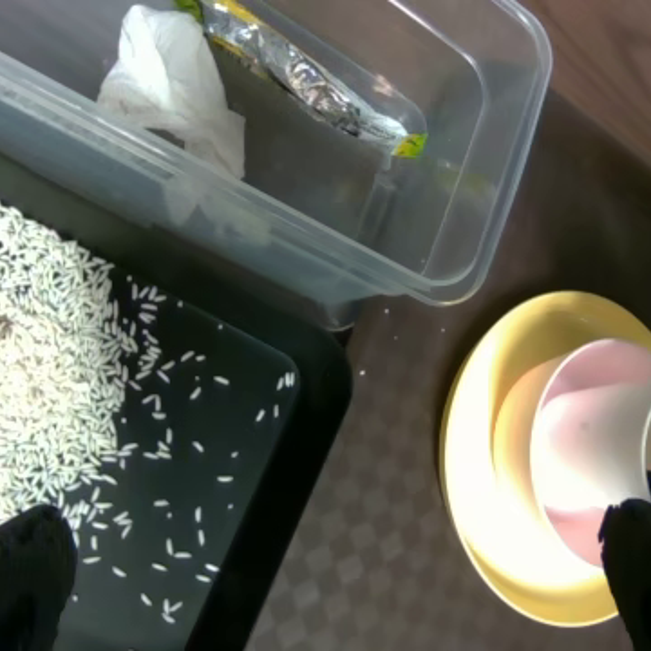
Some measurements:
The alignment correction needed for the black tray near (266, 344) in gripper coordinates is 3.2cm left and 6.1cm down.
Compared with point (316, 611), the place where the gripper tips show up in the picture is higher.
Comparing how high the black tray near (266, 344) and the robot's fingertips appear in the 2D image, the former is higher.
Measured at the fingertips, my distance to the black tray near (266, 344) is 19.4cm.
